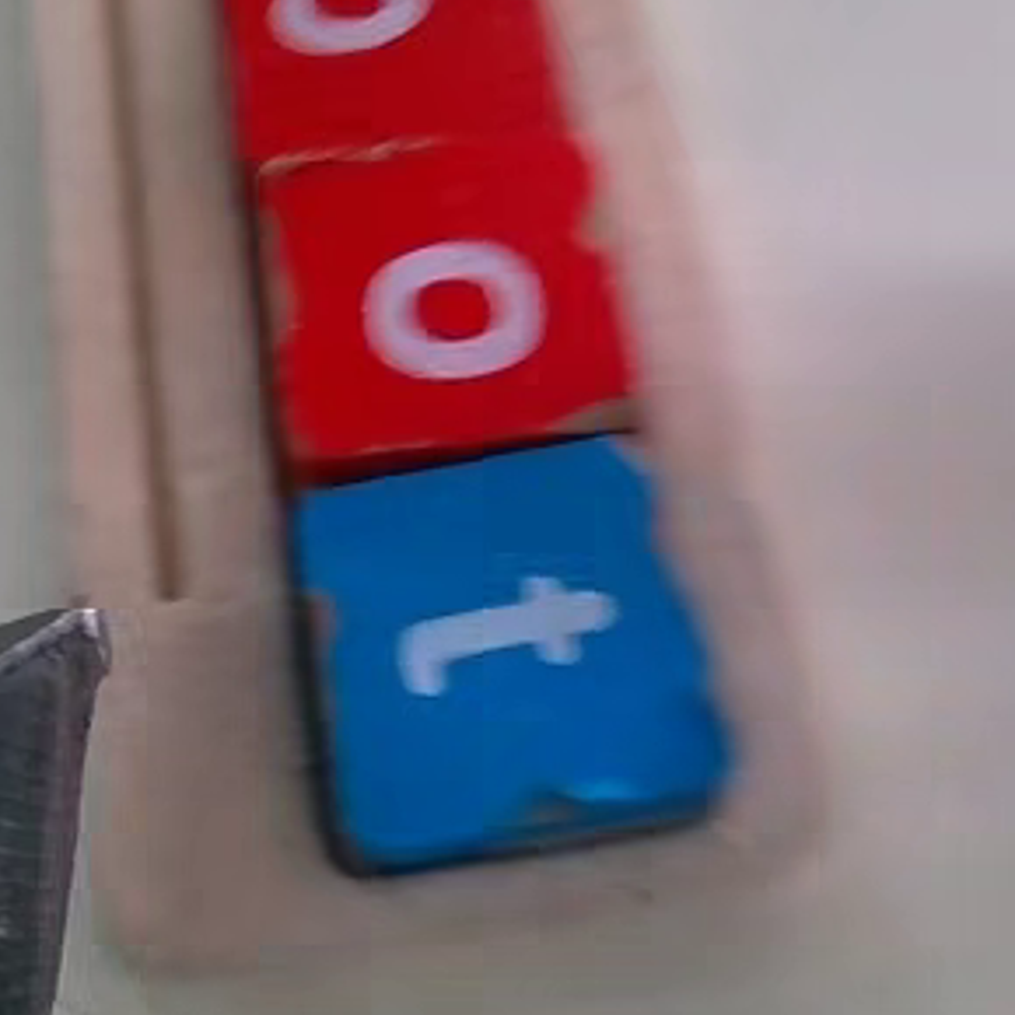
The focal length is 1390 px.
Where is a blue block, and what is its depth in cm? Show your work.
Position in the image: (509, 656)
Edge pixels: (472, 465), (543, 843)
Size in the image = sqrt((543 - 472)**2 + (843 - 465)**2) = 385 px
Real size ~ 3.2 cm
Depth = focal length * real size / size in the image = 1390 * 3.2 / 385 = 11.6 cm
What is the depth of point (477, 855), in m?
0.11
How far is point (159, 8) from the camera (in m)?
0.14
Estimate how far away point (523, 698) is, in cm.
11.2
